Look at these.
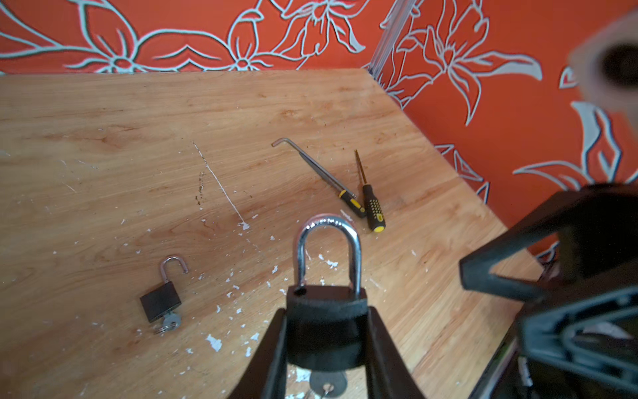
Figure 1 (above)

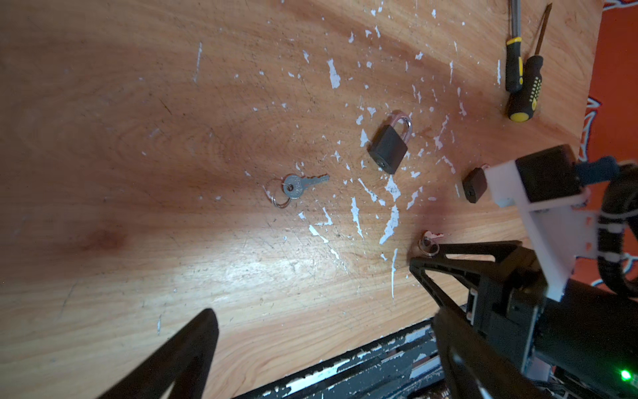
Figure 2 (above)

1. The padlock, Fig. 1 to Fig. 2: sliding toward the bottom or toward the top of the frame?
toward the top
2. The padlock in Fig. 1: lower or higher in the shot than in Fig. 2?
lower
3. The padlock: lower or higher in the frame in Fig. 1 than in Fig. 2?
lower
